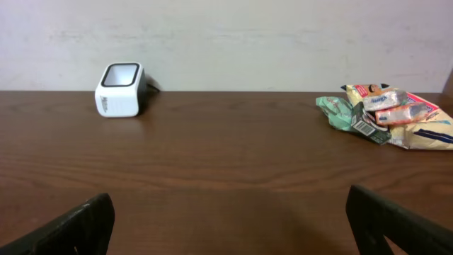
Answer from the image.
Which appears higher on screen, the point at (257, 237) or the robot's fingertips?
The robot's fingertips.
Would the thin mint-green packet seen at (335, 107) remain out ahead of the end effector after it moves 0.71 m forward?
No.
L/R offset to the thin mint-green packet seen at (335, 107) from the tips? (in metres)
0.22 m right.
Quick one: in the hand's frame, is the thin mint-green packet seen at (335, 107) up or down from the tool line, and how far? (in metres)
0.09 m down.
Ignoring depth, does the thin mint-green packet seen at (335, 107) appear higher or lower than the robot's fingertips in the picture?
Higher.
